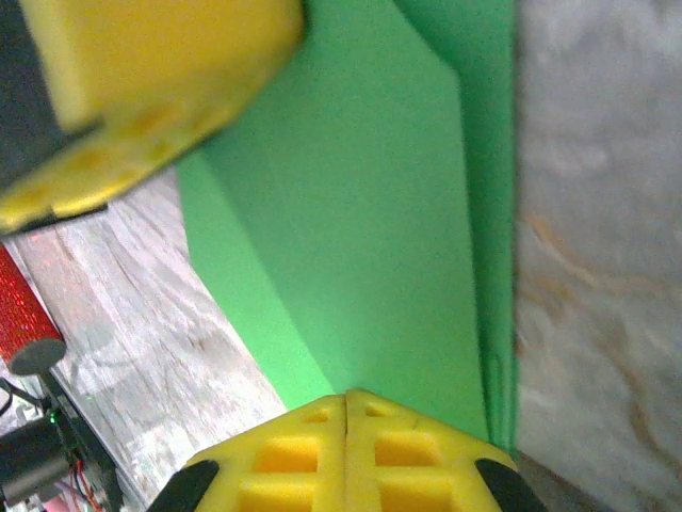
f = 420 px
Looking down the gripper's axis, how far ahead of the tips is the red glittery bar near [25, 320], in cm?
The red glittery bar near [25, 320]: 20.5 centimetres.
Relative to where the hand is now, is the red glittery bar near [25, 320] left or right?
Left, that's it.
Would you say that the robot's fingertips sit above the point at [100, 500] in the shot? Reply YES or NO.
YES.
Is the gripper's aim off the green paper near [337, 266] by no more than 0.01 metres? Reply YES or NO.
NO
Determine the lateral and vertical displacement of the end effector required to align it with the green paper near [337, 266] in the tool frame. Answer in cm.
The sideways and vertical offset from the gripper's axis to the green paper near [337, 266] is 0.2 centimetres to the left and 3.3 centimetres up.
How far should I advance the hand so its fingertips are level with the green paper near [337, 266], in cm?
It's 0.8 centimetres.
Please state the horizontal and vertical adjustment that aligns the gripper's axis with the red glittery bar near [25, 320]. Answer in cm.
It's 25.1 centimetres to the left and 11.3 centimetres down in the gripper's frame.
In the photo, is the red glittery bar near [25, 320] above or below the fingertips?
In the photo, the red glittery bar near [25, 320] is above the fingertips.
